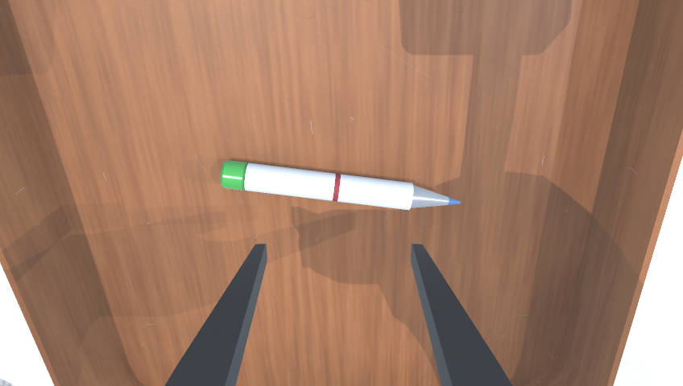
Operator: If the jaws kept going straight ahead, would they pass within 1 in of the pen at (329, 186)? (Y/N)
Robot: Y
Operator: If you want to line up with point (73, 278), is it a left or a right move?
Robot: left
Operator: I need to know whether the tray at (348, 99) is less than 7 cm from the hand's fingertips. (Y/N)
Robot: Y
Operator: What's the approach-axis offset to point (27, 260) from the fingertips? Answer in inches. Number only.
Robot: 0.3
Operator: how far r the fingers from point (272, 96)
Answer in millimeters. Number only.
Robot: 59
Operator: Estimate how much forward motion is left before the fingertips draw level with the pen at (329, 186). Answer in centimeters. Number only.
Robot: 2.3
